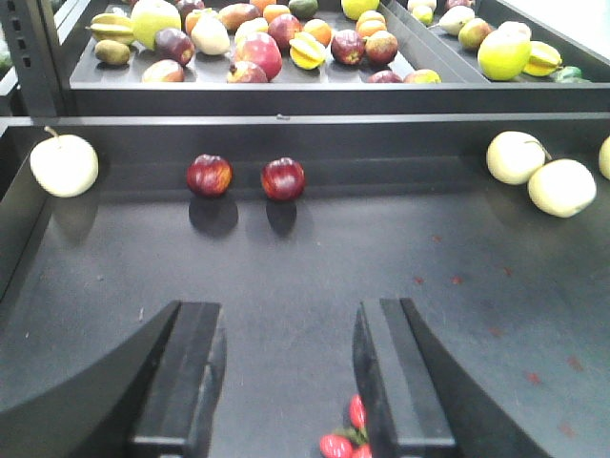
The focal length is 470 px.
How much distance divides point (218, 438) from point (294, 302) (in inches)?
6.71

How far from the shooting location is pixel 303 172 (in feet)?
2.246

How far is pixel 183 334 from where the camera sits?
106 millimetres

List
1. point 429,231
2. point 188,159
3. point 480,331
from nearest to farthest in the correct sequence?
1. point 480,331
2. point 429,231
3. point 188,159

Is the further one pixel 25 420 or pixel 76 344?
pixel 76 344

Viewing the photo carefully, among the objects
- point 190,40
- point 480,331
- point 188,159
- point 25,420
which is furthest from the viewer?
point 190,40

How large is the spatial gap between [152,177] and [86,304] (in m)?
0.247

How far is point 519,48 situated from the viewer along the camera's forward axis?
1047 millimetres

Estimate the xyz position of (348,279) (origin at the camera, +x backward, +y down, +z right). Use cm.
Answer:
(-57.6, 8.7, 6.5)

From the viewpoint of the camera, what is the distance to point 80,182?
0.646 metres

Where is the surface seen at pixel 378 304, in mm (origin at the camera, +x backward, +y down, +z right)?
(-117, 24, 21)

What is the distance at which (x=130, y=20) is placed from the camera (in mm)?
1056

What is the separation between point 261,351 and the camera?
0.485m

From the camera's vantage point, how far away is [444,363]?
3.78 inches

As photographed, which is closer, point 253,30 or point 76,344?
point 76,344

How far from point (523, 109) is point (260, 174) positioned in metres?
0.551

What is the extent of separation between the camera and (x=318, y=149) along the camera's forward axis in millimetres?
775

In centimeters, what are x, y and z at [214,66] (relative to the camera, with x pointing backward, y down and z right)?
(-106.3, -32.0, -18.0)

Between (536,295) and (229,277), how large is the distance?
1.223 ft

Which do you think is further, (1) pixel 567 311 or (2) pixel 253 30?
(2) pixel 253 30

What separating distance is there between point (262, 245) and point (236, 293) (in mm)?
88

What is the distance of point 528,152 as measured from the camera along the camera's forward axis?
0.723m

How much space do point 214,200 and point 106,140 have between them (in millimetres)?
191
